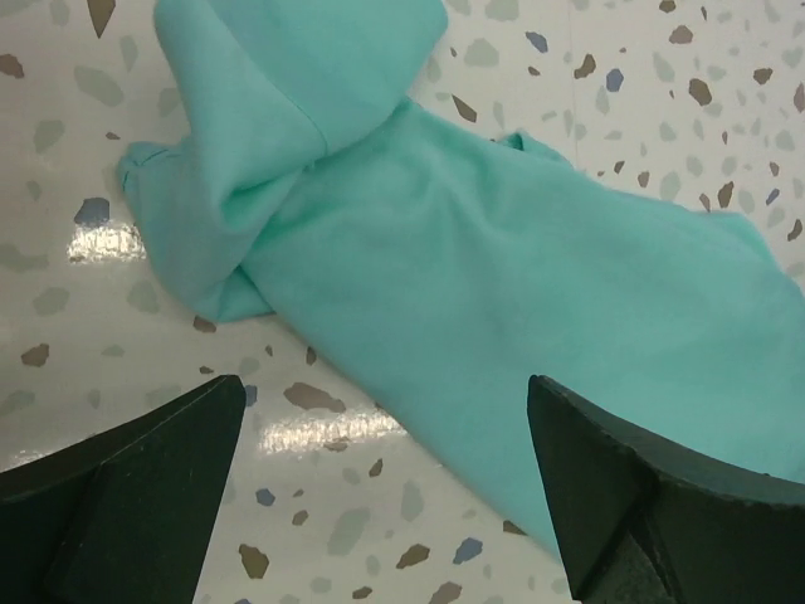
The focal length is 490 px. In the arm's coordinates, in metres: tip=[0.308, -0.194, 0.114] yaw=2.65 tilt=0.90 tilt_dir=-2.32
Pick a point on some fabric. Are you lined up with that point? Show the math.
Fabric: pixel (448, 263)
Spot straight below the gripper: (331, 360)
Error right in the image ≈ 0.063 m
Error up in the image ≈ 0.051 m
Image right, in the arm's axes = (cos(yaw), sin(yaw)) = (cos(2.65), sin(2.65)) = (-0.882, 0.472)
Image up, in the arm's axes = (-sin(yaw), cos(yaw)) = (-0.472, -0.882)
Move = error right · image right + error up · image up = 0.063 · (-0.882, 0.472) + 0.051 · (-0.472, -0.882) = (-0.080, -0.015) m
Target = tip + move = (0.308, -0.194) + (-0.080, -0.015) = (0.228, -0.209) m
Distance to move = √((-0.080)² + (-0.015)²) = 0.081 m
Lined up (within 0.02 m)? 0.081 ≥ 0.02, so no
